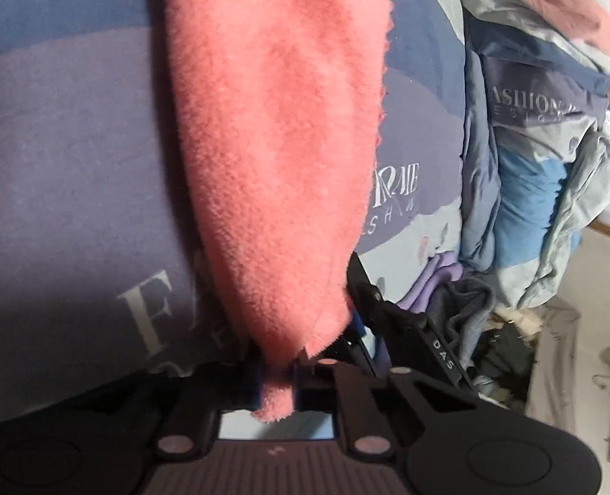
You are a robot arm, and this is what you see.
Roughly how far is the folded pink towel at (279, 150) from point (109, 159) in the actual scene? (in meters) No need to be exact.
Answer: roughly 0.06 metres
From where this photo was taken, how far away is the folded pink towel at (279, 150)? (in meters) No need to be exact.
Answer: Roughly 0.12 metres.
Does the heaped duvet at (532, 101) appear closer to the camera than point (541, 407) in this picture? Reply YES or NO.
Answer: YES.
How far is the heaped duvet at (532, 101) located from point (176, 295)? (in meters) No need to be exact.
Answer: It comes to 0.65 metres.
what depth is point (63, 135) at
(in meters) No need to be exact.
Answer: 0.08 metres or so.
